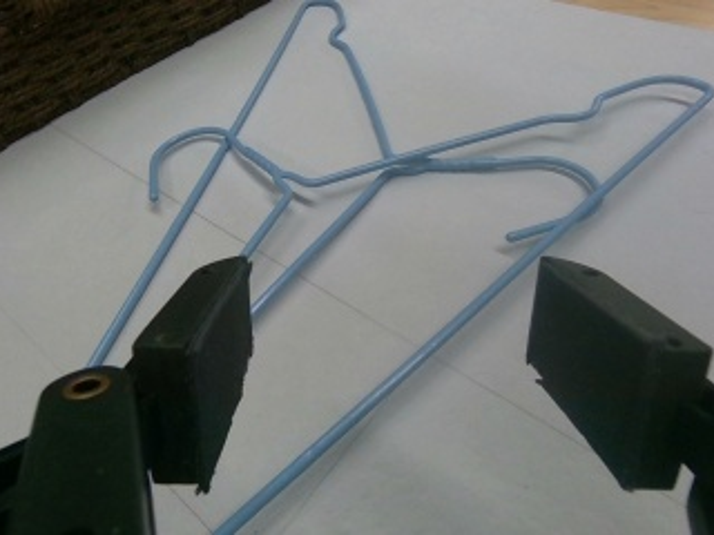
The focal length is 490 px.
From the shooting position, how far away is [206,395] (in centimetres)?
7.2

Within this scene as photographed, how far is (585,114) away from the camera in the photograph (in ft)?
0.857

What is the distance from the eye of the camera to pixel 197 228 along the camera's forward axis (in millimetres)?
237

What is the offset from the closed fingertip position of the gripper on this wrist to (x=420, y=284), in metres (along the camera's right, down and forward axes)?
(0.020, 0.001, 0.092)

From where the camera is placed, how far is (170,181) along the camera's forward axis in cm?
26.2

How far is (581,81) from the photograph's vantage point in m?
0.289

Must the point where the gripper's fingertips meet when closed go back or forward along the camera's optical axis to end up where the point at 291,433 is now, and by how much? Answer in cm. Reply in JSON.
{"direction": "forward", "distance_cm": 5.5}

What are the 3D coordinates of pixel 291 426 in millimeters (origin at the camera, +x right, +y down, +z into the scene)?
(-23, 56, 169)

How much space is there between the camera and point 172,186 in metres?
0.259

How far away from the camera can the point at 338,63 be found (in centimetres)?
32.7

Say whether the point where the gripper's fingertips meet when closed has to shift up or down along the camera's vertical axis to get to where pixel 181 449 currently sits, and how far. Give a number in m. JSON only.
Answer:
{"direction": "down", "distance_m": 0.020}

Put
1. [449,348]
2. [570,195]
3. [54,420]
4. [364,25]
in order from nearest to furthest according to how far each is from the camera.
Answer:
[54,420] → [449,348] → [570,195] → [364,25]

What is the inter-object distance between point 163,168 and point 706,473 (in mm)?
270

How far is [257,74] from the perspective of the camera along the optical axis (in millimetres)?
326

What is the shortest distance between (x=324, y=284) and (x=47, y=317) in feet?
0.403

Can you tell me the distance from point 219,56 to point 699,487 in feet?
1.197

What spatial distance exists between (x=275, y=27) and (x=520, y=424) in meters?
0.334

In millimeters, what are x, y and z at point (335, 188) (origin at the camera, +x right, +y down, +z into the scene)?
(-11, -40, 248)

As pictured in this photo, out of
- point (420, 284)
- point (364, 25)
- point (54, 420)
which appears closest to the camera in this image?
point (54, 420)

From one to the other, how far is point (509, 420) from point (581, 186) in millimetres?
127

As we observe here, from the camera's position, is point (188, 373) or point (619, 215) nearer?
point (188, 373)

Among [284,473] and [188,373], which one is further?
[284,473]

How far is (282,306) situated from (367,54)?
210 millimetres

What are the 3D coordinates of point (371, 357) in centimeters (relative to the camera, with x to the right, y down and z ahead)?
(0.5, 3.4, 18.4)

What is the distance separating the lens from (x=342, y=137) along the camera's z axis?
0.274 metres

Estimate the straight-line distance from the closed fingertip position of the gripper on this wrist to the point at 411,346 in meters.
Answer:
0.078

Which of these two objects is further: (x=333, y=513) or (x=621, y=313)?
(x=333, y=513)
